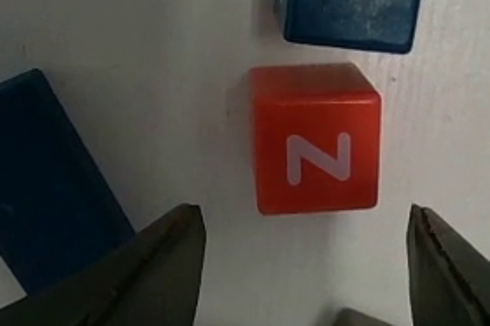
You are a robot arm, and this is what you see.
Query: Which direction, left or right, should a viewer glance to move from the red cube near (315, 111) over to the blue brick near (7, 146) in this picture?
Result: left
Query: Relative to the blue brick near (7, 146), is steering to the right a move away from or toward it?
Result: away from
